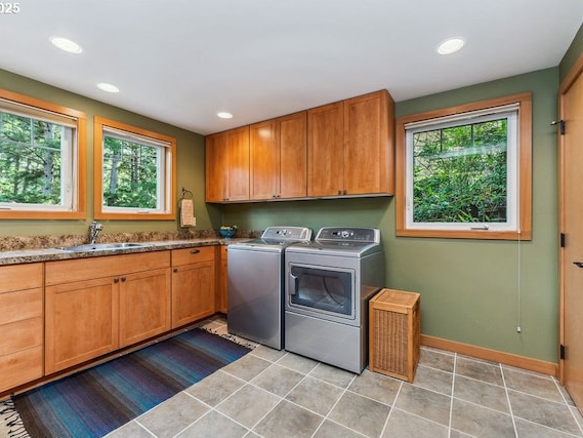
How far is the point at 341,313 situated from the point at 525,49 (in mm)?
2265

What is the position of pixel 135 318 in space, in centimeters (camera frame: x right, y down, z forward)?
(-140, 89, 245)

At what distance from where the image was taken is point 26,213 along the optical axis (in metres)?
2.26

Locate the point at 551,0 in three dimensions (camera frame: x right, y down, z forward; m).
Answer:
(1.37, -1.15, 1.37)

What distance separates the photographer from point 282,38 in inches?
67.9

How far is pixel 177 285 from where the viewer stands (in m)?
2.79

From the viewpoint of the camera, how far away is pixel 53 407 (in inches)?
67.5

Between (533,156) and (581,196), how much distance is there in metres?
0.61

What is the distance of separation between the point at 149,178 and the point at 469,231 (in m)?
3.45

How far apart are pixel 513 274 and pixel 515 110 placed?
1321 millimetres

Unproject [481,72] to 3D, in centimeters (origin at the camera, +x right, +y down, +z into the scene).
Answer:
(149, -115, 206)

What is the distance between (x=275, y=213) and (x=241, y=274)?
1023mm

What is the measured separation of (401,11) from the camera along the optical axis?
1478mm

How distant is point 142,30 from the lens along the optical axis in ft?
5.51

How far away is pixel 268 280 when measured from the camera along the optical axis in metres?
2.51

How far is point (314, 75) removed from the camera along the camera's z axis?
85.0 inches

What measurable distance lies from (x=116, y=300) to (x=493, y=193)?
3.32 metres

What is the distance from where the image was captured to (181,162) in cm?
349

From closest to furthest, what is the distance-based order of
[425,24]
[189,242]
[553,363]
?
[425,24]
[553,363]
[189,242]

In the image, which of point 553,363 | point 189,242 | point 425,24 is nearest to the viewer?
point 425,24

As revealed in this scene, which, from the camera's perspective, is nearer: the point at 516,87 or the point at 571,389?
the point at 571,389

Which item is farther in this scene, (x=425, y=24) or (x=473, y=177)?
(x=473, y=177)

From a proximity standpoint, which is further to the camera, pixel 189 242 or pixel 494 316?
pixel 189 242
